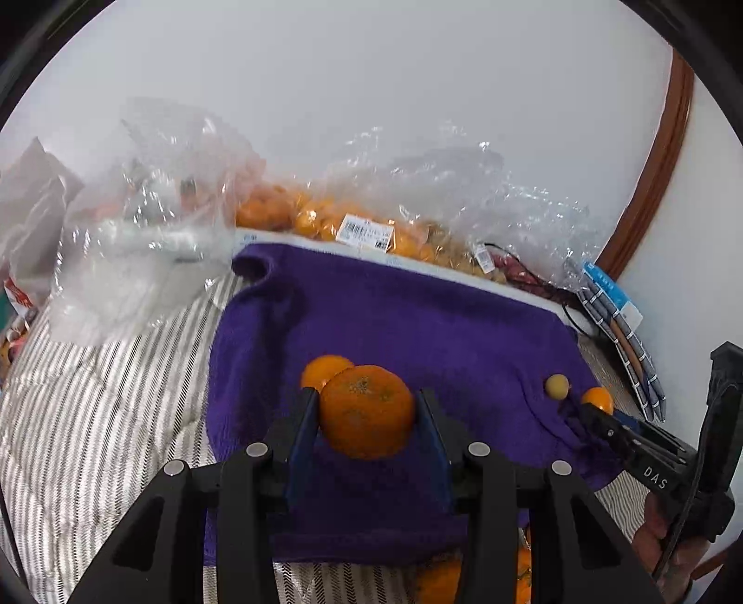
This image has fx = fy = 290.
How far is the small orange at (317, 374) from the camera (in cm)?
16.8
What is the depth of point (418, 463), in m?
0.157
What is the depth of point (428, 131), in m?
0.316
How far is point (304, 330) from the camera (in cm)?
20.7
